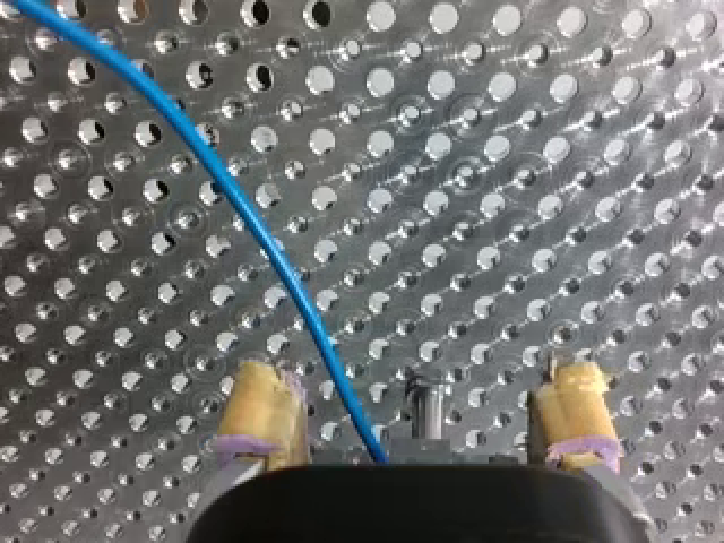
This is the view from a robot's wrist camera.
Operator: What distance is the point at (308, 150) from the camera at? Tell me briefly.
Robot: That's 236 millimetres.
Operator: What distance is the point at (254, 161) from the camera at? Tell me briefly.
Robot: That's 240 millimetres.
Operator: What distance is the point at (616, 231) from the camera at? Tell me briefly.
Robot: That's 234 millimetres.
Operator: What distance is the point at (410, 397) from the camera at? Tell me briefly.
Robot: That's 266 millimetres.
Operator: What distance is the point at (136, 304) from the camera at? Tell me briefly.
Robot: That's 267 millimetres.
